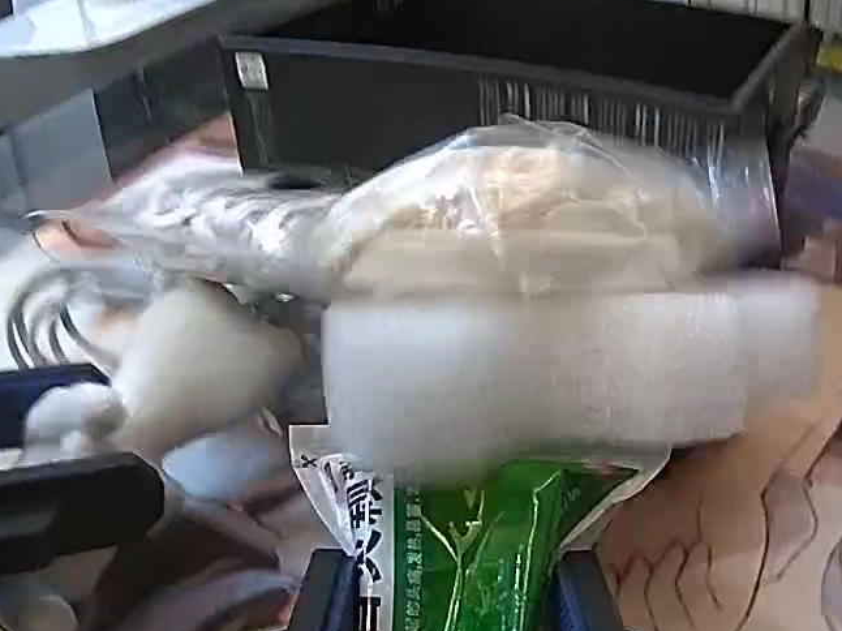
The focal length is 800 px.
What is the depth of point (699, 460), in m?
0.192
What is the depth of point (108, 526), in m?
0.142
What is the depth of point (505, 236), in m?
0.124
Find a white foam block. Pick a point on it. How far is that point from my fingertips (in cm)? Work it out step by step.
Where the fingertips would meet: at (460, 603), depth ≈ 12.9 cm
White foam block: at (439, 387), depth ≈ 11.6 cm
Forward = object depth - fingertip depth = 11.6 - 12.9 = -1.3 cm
Right of the fingertips ≈ -0.3 cm
Down from the fingertips ≈ -3.6 cm
Straight-line distance = √(forward² + right² + down²) = √((-1.3)² + (-0.3)² + (-3.6)²) = 3.8 cm
